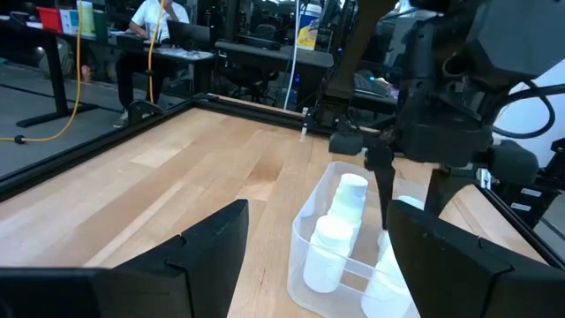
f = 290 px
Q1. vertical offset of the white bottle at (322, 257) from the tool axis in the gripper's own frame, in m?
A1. down: 0.108 meters

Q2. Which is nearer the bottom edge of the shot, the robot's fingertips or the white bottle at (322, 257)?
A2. the white bottle at (322, 257)

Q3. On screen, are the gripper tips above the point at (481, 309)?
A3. yes

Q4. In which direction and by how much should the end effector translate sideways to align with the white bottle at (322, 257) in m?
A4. right: 0.022 meters

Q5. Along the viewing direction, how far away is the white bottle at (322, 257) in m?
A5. 0.249 meters

